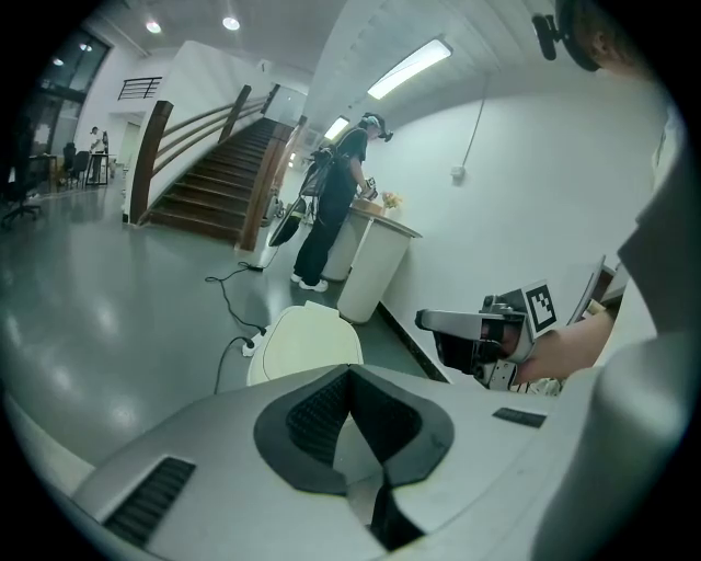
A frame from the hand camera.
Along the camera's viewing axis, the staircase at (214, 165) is 5.7 ft out.
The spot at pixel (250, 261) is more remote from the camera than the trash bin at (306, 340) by 3.5 ft.
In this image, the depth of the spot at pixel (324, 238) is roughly 4.1 ft.
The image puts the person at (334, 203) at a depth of 3.7 ft.
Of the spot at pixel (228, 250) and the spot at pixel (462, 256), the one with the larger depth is the spot at pixel (228, 250).
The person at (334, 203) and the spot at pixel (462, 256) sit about 3.1 ft from each other.
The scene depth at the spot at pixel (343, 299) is 4.0 ft.
